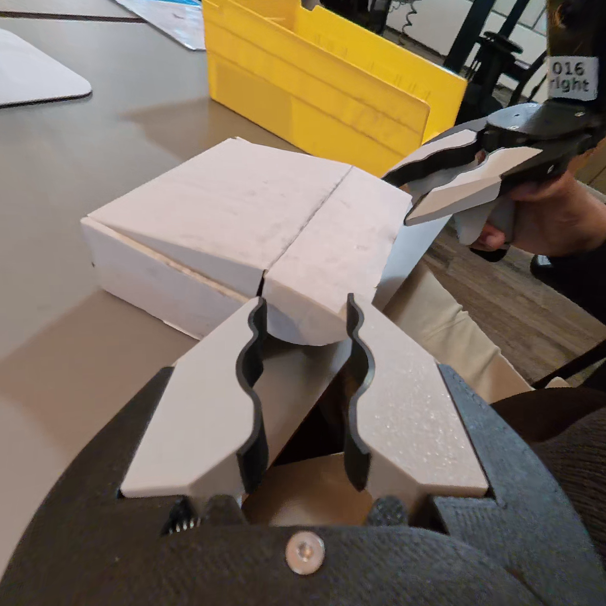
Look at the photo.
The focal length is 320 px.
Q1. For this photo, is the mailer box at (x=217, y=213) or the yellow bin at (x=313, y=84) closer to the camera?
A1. Should be the mailer box.

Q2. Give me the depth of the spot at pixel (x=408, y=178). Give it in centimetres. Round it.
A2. Maybe 27 cm.

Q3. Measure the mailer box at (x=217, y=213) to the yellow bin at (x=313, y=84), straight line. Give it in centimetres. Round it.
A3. It's about 27 cm.

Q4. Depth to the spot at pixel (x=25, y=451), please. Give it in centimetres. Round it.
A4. It's about 14 cm away.

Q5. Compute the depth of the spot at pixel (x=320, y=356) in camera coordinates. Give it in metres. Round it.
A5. Roughly 0.22 m from the viewpoint.

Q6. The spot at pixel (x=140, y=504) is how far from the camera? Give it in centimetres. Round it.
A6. About 6 cm.

